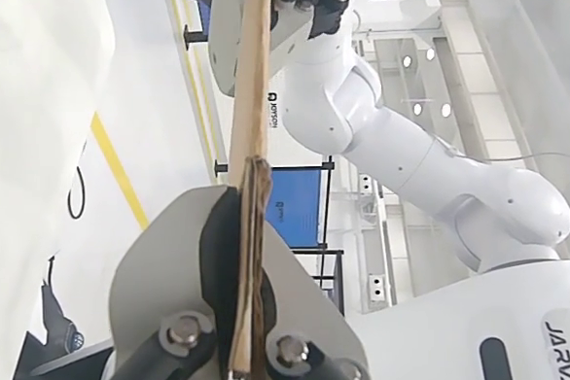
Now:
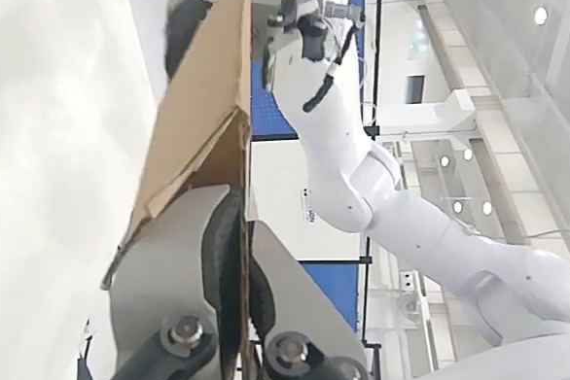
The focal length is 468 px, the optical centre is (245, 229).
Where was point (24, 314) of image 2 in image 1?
out of view
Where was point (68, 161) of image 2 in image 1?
[7, 82]
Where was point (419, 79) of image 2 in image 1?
out of view
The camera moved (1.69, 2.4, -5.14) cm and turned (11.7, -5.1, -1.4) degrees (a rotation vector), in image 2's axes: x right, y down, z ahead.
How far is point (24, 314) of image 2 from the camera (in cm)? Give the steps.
In image 1: out of view, so can't triangulate
Estimated depth ≈ 42.9 cm
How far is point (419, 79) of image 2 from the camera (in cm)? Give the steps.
In image 1: out of view, so can't triangulate
Estimated depth ≈ 632.1 cm
